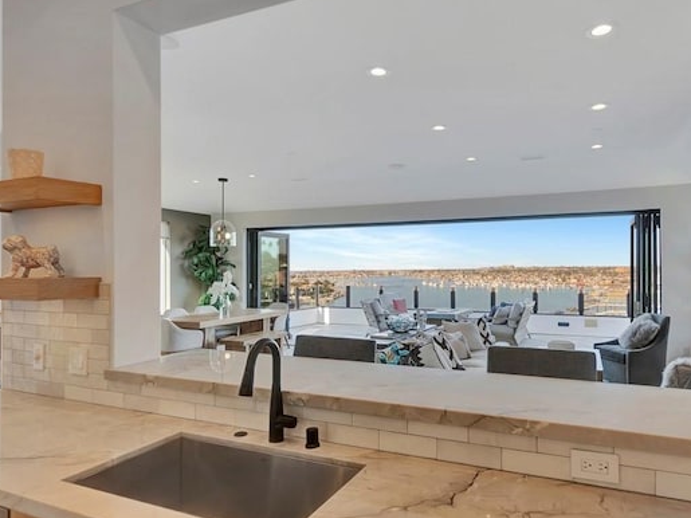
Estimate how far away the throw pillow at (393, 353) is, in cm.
325.2
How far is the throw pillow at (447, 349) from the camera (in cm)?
351.2
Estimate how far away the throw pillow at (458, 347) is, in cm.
476.6
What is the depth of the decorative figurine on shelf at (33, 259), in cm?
163.6
